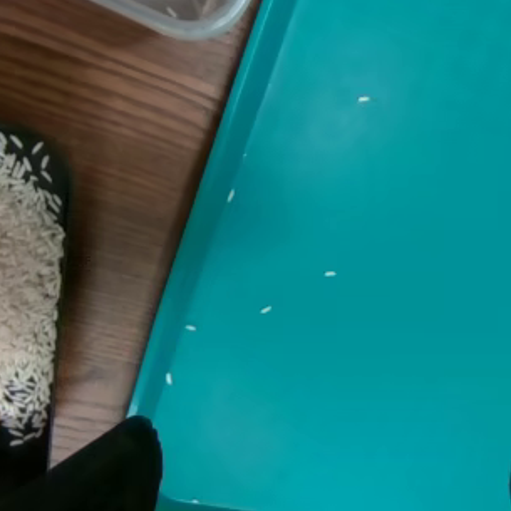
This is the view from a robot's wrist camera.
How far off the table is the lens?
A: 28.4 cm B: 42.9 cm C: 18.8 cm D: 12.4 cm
A: 28.4 cm
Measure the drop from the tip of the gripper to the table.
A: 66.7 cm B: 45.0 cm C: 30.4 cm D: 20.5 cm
D: 20.5 cm
